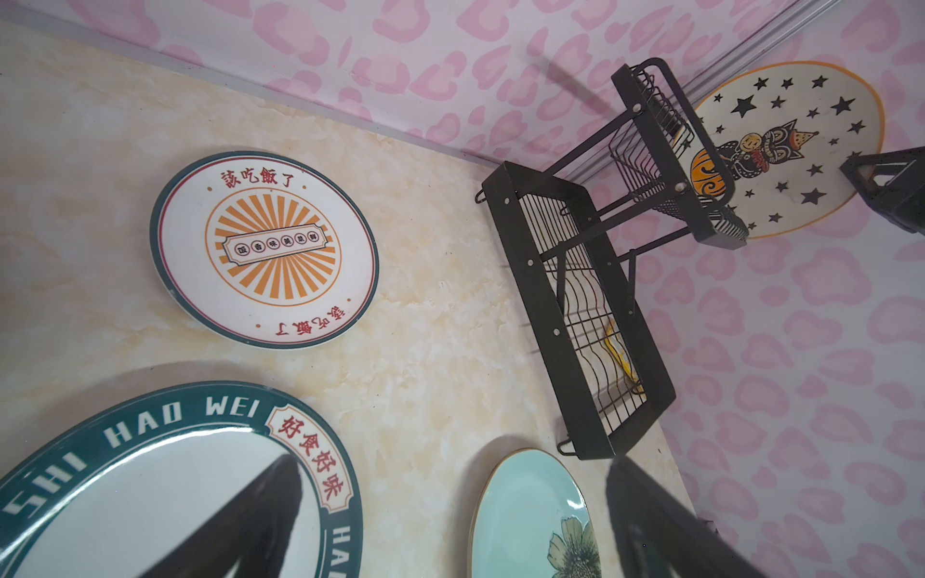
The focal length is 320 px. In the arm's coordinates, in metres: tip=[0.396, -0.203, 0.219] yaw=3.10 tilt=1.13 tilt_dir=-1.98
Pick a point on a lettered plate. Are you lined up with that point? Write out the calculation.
Lettered plate: pixel (265, 254)
Spot straight below the gripper: (273, 489)
Error right in the image ≈ -0.051 m
Error up in the image ≈ 0.168 m
Image right, in the arm's axes = (cos(yaw), sin(yaw)) = (cos(3.10), sin(3.10)) = (-0.999, 0.042)
Image up, in the arm's axes = (-sin(yaw), cos(yaw)) = (-0.042, -0.999)
Move = error right · image right + error up · image up = -0.051 · (-0.999, 0.042) + 0.168 · (-0.042, -0.999) = (0.044, -0.170) m
New position = tip + move = (0.396, -0.203) + (0.044, -0.170) = (0.440, -0.373) m
Length of the move = √(0.044² + (-0.170)²) = 0.176 m
Lined up (within 0.02 m)? 0.176 ≥ 0.02, so no
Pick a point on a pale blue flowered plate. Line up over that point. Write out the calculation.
Pale blue flowered plate: pixel (531, 536)
Spot straight below the gripper: (273, 489)
Error right in the image ≈ 0.273 m
Error up in the image ≈ -0.043 m
Image right, in the arm's axes = (cos(yaw), sin(yaw)) = (cos(3.10), sin(3.10)) = (-0.999, 0.042)
Image up, in the arm's axes = (-sin(yaw), cos(yaw)) = (-0.042, -0.999)
Move = error right · image right + error up · image up = 0.273 · (-0.999, 0.042) + (-0.043) · (-0.042, -0.999) = (-0.271, 0.054) m
New position = tip + move = (0.396, -0.203) + (-0.271, 0.054) = (0.125, -0.149) m
Length of the move = √((-0.271)² + 0.054²) = 0.276 m
Lined up already (within 0.02 m)? 0.276 ≥ 0.02, so no
